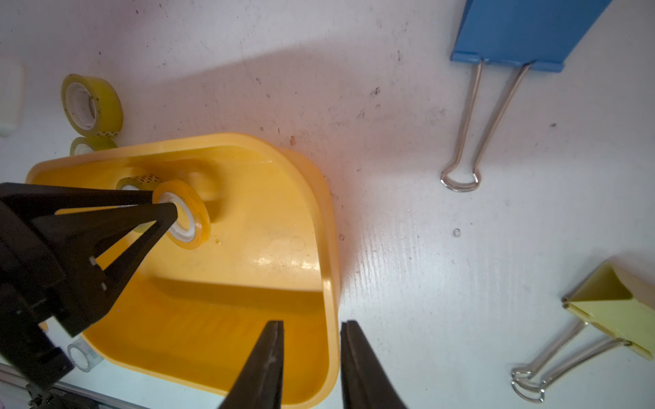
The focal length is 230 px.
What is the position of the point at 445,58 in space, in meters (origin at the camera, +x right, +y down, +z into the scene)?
(0.073, -0.079, 0.132)

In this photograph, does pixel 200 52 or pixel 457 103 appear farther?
pixel 200 52

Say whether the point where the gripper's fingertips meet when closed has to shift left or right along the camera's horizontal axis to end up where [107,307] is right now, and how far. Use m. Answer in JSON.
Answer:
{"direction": "left", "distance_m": 0.134}

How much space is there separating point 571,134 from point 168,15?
27.6 cm

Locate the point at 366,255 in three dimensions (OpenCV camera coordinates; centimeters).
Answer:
(3.7, 3.7, 17.7)

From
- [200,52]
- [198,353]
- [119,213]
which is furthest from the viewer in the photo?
[198,353]

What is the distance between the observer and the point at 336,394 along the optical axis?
22.4 centimetres

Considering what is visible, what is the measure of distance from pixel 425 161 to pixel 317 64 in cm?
9.3

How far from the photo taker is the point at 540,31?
0.11m

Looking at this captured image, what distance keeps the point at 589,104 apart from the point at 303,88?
15.9 cm

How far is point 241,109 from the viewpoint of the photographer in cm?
17.7

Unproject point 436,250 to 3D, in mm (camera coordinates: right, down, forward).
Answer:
(83, 30, 161)

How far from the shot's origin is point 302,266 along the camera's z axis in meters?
0.20

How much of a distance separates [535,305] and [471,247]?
0.178 feet

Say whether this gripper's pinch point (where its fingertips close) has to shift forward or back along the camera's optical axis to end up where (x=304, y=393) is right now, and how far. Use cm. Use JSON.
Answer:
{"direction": "forward", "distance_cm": 5.8}

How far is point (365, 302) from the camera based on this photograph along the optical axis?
188 mm

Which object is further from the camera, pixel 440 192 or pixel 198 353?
pixel 198 353

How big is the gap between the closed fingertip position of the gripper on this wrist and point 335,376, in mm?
57

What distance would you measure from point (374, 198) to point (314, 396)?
0.13 m

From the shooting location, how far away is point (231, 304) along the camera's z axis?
9.03 inches

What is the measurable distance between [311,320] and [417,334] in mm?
87

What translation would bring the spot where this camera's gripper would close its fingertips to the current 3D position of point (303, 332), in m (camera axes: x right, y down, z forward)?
(-0.014, 0.052, 0.100)

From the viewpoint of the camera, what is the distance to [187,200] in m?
0.18

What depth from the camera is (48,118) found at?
24.4 cm

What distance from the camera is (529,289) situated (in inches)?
5.89

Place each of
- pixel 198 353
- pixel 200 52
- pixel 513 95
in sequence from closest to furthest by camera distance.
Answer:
pixel 513 95, pixel 200 52, pixel 198 353
